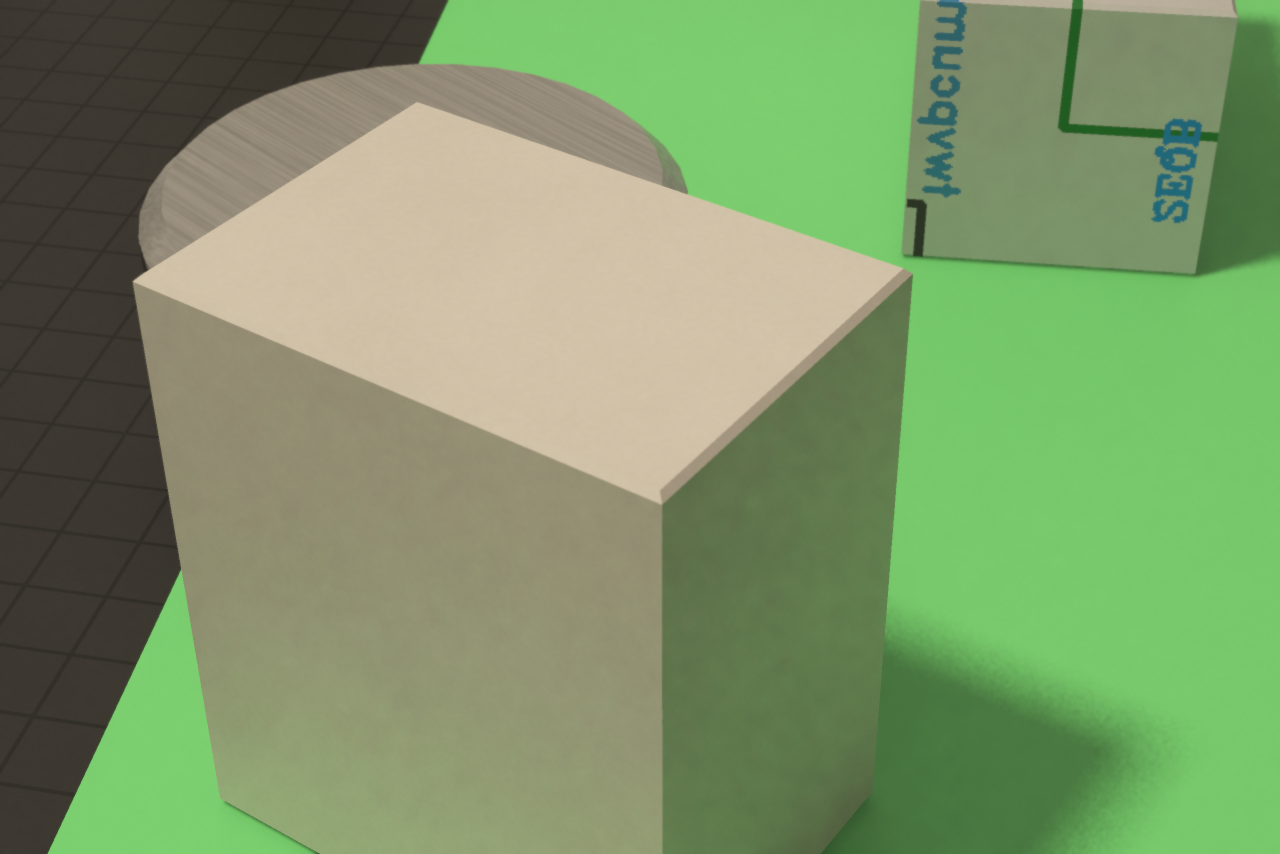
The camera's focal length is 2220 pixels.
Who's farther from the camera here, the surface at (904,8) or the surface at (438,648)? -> surface at (904,8)
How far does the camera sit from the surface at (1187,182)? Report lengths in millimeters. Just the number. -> 373
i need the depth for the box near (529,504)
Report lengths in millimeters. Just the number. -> 218
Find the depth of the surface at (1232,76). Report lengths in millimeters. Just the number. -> 443
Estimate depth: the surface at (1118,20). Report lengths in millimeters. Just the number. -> 358
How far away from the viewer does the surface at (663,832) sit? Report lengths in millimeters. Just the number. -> 233
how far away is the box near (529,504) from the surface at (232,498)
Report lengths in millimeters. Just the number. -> 46
